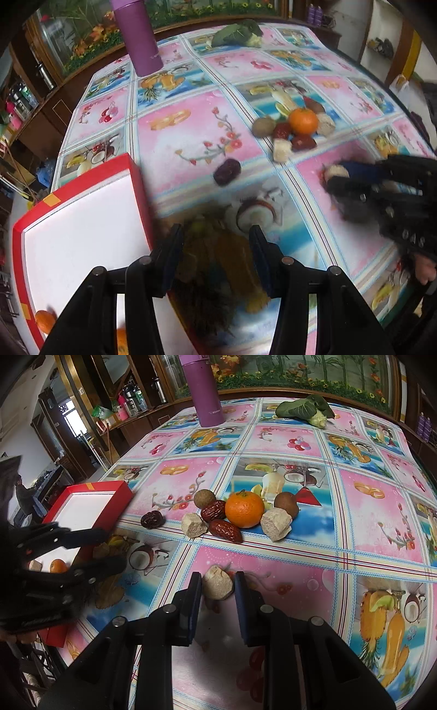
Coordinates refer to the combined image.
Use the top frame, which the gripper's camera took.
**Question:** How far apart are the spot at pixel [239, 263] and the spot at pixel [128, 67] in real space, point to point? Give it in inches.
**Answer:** 19.1 in.

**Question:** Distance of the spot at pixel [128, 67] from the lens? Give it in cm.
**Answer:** 31.5 cm.

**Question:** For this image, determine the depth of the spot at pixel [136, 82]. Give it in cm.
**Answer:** 27.0 cm.

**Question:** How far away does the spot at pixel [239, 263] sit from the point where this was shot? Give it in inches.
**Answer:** 4.7 in.

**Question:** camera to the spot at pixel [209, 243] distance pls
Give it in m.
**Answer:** 0.129 m.

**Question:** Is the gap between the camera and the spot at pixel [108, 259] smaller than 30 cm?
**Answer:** Yes.

